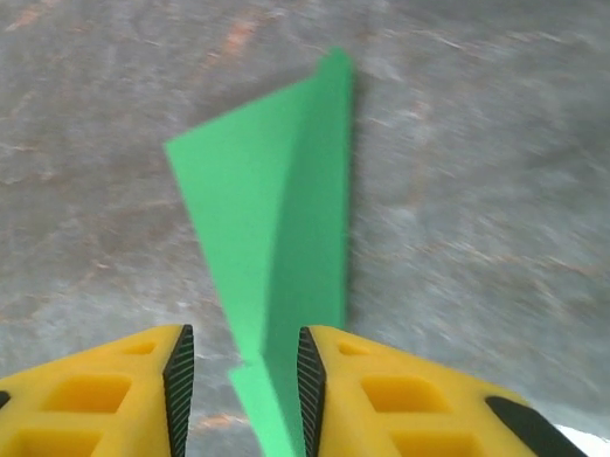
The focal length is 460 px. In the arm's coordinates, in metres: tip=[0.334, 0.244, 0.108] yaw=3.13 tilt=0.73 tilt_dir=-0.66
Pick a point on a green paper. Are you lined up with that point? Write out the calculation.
Green paper: at (262, 171)
Going straight down, the gripper lands at: (390, 259)
Error right in the image ≈ -0.051 m
Error up in the image ≈ 0.031 m
Image right, in the arm's axes = (cos(yaw), sin(yaw)) = (cos(3.13), sin(3.13)) = (-1.000, 0.012)
Image up, in the arm's axes = (-sin(yaw), cos(yaw)) = (-0.012, -1.000)
Move = error right × image right + error up × image up = -0.051 × (-1.000, 0.012) + 0.031 × (-0.012, -1.000) = (0.051, -0.032) m
New position = tip + move = (0.334, 0.244) + (0.051, -0.032) = (0.385, 0.212) m
Distance to move = √(0.051² + (-0.032)²) = 0.060 m
Lined up (within 0.02 m)? 0.060 ≥ 0.02, so no
